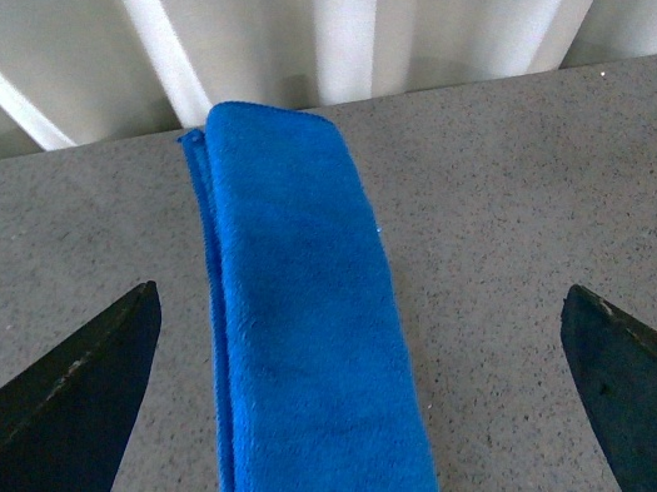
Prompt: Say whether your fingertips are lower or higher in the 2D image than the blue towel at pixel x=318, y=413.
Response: The fingertips are higher in the 2D image.

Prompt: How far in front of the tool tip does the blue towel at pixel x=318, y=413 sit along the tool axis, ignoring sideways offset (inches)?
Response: Around 2.3 in to go.

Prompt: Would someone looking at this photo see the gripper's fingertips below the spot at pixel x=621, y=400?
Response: No.

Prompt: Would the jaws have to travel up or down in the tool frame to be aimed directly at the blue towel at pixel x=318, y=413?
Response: You'd move down.

